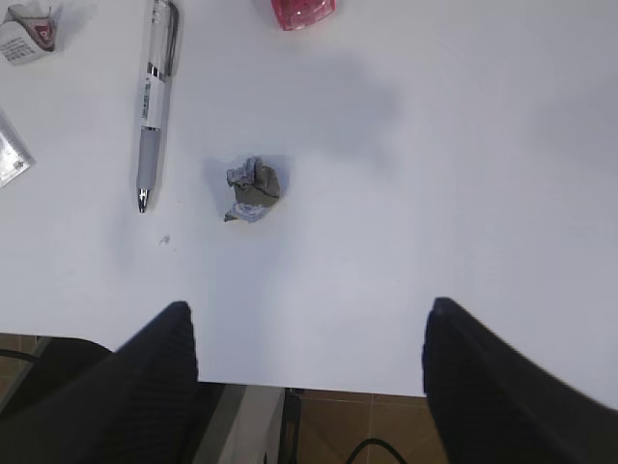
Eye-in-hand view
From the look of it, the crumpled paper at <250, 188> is 290 mm from the camera.
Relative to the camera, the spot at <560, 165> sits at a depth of 309 mm.
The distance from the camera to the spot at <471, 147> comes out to 309 mm.
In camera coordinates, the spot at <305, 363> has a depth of 328 mm.
